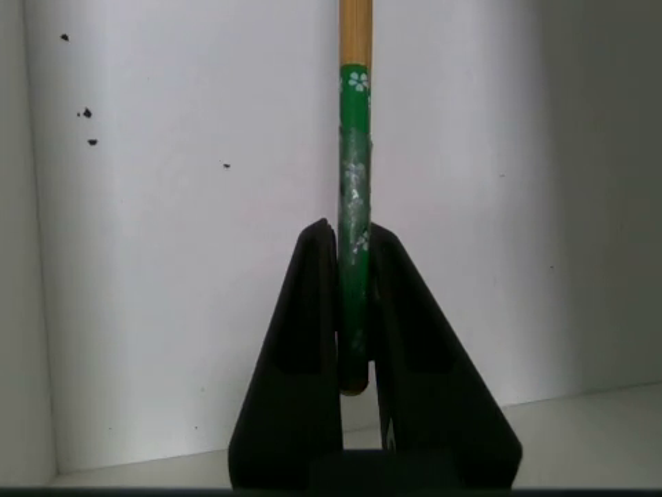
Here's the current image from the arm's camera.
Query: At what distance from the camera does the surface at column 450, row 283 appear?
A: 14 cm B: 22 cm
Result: B: 22 cm
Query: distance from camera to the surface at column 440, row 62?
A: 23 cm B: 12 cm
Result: A: 23 cm
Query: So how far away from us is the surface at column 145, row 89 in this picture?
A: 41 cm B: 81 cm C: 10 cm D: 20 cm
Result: D: 20 cm
